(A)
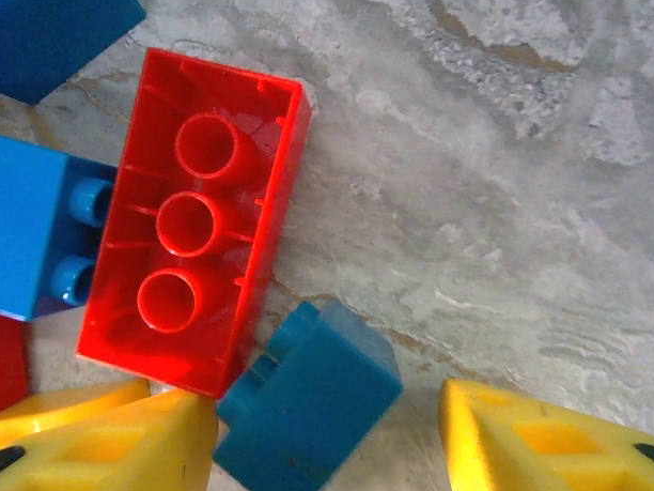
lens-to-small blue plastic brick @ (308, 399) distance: 7.6 cm.
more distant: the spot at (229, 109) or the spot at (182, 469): The spot at (229, 109).
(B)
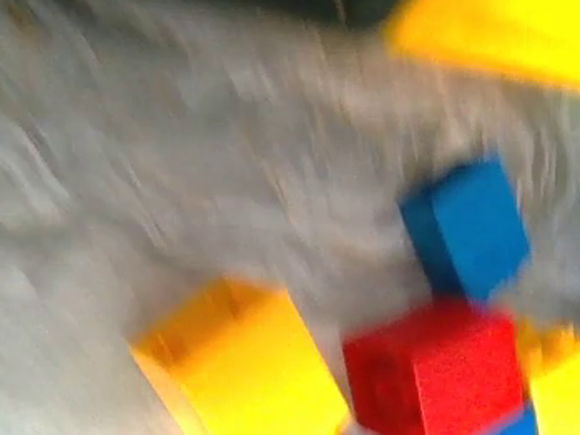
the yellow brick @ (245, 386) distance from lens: 14.1 cm.
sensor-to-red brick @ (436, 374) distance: 17.1 cm.
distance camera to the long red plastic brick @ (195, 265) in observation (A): 9.2 cm.
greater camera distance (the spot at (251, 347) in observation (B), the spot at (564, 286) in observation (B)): The spot at (564, 286) in observation (B).
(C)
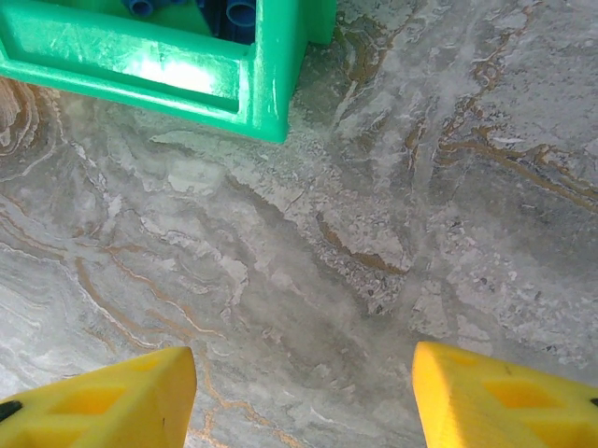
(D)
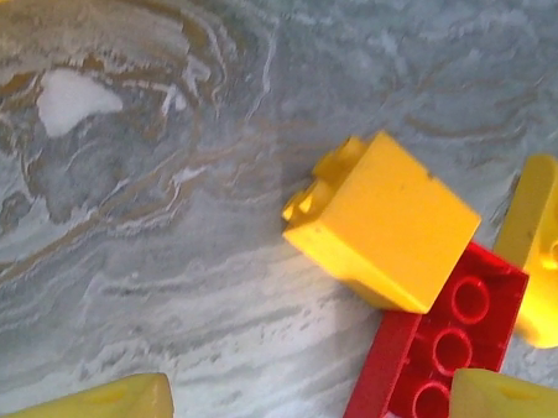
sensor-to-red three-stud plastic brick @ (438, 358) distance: 13.6 cm.
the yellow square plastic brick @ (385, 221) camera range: 12.4 cm.
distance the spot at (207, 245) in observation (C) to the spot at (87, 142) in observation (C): 7.5 cm.
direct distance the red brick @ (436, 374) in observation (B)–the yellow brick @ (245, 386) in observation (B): 5.7 cm.
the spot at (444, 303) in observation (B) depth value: 20.6 cm.
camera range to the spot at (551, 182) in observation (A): 9.8 cm.
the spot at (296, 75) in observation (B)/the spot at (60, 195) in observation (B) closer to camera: The spot at (60, 195) in observation (B).
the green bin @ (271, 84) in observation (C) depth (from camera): 10.9 cm.
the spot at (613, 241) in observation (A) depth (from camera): 9.7 cm.
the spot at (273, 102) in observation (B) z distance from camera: 17.9 cm.
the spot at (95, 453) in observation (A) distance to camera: 7.1 cm.
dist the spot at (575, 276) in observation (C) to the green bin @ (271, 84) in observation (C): 12.3 cm.
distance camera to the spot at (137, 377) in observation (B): 16.0 cm.
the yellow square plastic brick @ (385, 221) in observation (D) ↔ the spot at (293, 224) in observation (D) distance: 2.7 cm.
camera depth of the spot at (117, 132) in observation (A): 10.5 cm.
